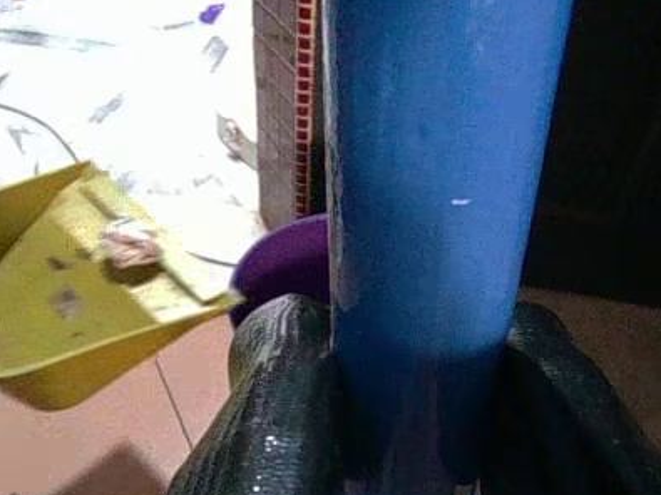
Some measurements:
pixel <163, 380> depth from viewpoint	100.5 cm.
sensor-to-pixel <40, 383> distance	57.5 cm.
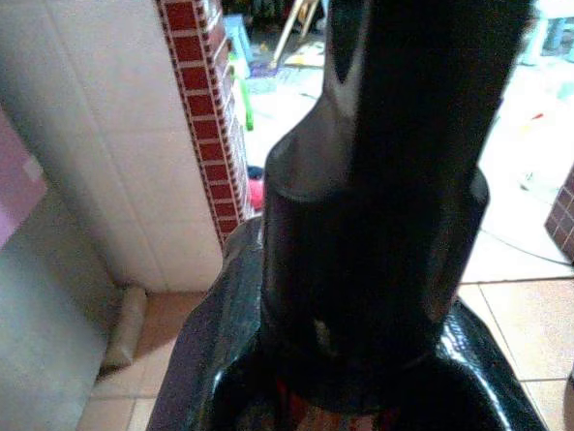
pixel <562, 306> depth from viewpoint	96.3 cm.
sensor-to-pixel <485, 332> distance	6.5 cm.
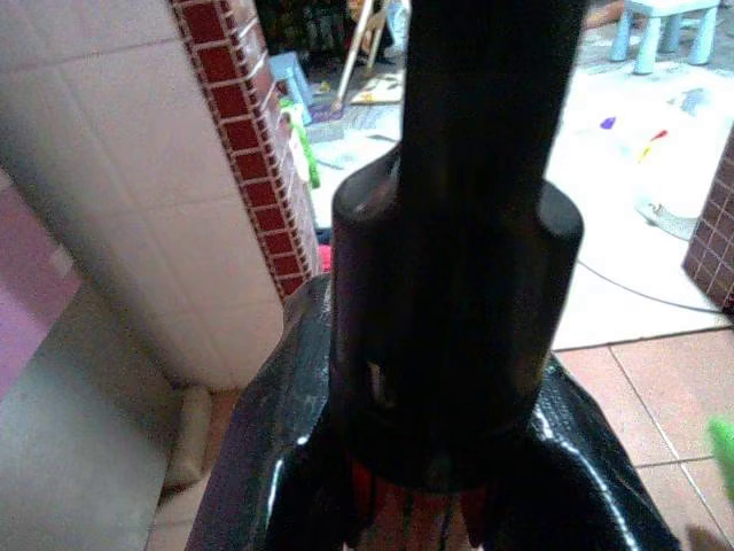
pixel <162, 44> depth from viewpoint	62.6 cm.
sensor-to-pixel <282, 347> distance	7.0 cm.
